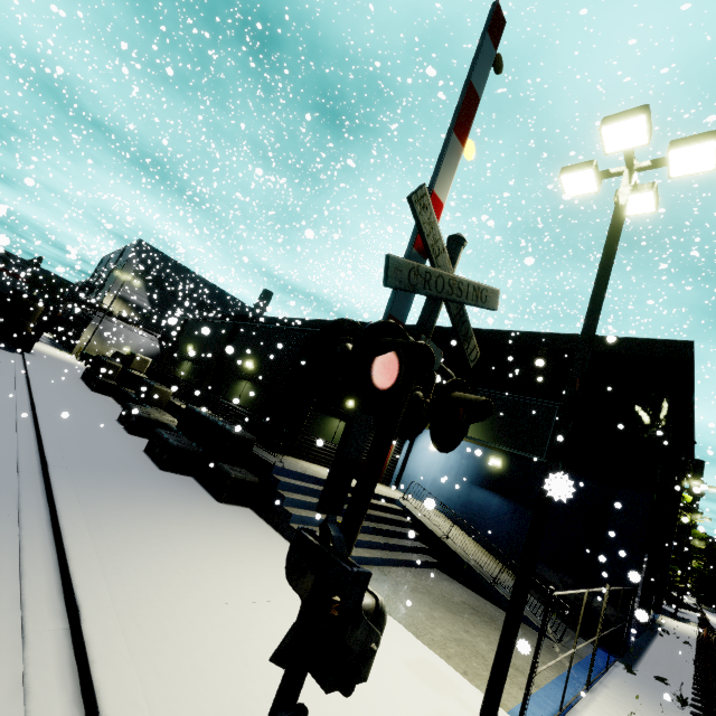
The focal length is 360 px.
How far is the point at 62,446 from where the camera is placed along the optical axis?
29.8 feet

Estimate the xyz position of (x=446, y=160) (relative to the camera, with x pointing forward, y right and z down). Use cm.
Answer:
(342, 85, -189)

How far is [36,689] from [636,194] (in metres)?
11.5

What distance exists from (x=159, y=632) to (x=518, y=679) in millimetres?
6796

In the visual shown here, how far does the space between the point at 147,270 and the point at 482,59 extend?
47686 mm

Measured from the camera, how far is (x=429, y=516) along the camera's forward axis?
593 inches

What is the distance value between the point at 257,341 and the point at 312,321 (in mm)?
11314

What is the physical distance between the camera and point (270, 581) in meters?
6.52

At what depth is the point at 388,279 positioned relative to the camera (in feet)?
9.33

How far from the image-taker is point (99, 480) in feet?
26.0

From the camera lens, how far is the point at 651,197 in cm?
736

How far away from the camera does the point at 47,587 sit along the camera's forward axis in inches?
175

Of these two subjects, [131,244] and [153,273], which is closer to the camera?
[153,273]

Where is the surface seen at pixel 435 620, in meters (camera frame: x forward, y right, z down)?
(8.14, 1.77, 5.97)

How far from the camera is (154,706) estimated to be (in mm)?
3266

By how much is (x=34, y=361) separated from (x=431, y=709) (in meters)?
27.5

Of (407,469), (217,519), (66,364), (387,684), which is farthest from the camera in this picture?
(66,364)

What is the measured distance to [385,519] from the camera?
12.8m

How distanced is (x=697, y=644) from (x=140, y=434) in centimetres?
2835

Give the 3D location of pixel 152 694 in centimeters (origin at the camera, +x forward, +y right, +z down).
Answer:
(337, -193, 317)

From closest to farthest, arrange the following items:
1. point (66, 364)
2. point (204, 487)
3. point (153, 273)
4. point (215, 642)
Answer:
point (215, 642)
point (204, 487)
point (66, 364)
point (153, 273)

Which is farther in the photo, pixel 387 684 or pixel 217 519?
pixel 217 519

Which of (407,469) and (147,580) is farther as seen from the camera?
(407,469)
